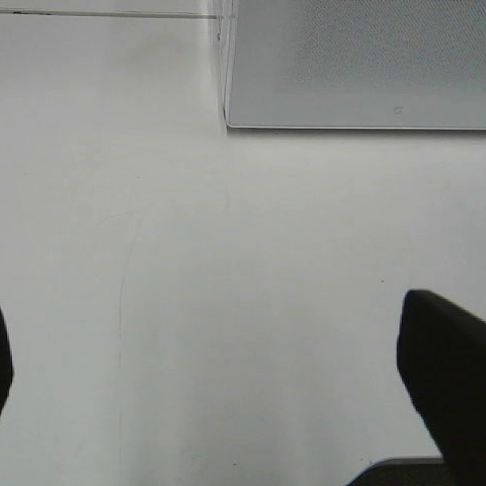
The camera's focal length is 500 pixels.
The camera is 14.0 inches above the work surface.
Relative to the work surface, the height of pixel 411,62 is 3.5 inches.
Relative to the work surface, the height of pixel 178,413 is 0.0 inches.
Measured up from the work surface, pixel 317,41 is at 4.3 inches.
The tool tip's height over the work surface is 9.6 inches.
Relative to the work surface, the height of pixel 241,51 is 3.9 inches.
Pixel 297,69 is 3.2 inches above the work surface.
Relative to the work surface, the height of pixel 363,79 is 2.7 inches.
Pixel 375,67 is 3.3 inches above the work surface.
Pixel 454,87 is 2.4 inches above the work surface.
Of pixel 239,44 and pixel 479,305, pixel 239,44 is higher.
